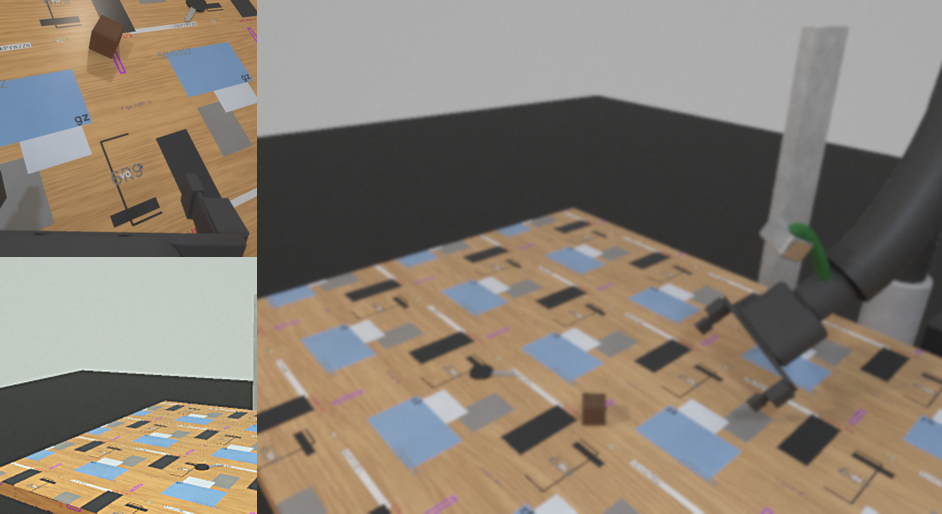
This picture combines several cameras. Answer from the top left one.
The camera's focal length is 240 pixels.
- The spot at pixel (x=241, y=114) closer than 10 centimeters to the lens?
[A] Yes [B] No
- B
